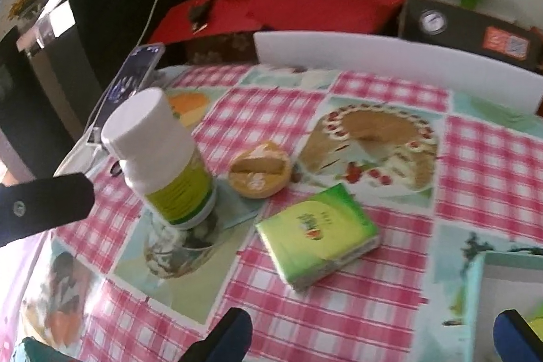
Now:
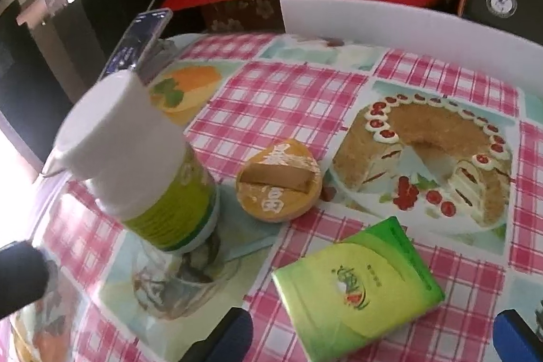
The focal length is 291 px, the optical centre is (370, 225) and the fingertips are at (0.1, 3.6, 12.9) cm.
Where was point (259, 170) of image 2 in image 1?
[245, 162]
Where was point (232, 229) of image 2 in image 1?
[226, 208]
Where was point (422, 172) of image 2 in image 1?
[366, 157]
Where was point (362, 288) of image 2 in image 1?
[319, 226]
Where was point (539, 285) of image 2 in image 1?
[465, 230]
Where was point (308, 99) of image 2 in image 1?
[280, 114]
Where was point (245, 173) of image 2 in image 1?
[235, 165]
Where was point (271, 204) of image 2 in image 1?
[255, 184]
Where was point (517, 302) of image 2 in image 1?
[445, 242]
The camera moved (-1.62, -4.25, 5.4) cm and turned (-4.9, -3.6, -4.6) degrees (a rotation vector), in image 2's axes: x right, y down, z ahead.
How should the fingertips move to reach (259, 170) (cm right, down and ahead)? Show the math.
In image 1: (245, 162)
Lens distortion: too large to triangulate
Depth by eye ≈ 15.5 cm
Right of the camera ≈ -6.3 cm
Down from the camera ≈ -3.1 cm
From the fingertips = (right, down, depth) − fingertips = (-6.3, -3.1, 15.5) − (0.1, 3.6, 12.9) = (-6.4, -6.7, 2.6) cm
Between the fingers? no
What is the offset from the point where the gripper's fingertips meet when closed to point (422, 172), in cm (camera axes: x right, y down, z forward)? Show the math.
In image 1: (366, 157)
Lens distortion: small
With the camera's turn undone = (366, 157) rotated by (4.9, 3.6, 4.6) degrees = (391, 131)
Parallax in y = 131 − 172 = -41 px
Pixels from centre = 131 − 225 = -94 px
Depth = (focal length × move down − pixels from centre × move ahead) / parallax = (291 × (-4.25) − (-94) × 5.4) / (-41) = (-1236.75 − (-507.6)) / (-41) = -729.15 / (-41) = 17.8 cm
Right of the camera = (x − centre x) × depth / focal length = (422 − 370) × 17.8 / 291 = 3.2 cm
Down from the camera = (y − centre y) × depth / focal length = (172 − 225) × 17.8 / 291 = -3.2 cm
From the fingertips = (right, down, depth) − fingertips = (3.2, -3.2, 17.8) − (0.1, 3.6, 12.9) = (3.1, -6.8, 4.9) cm
Between the fingers? no
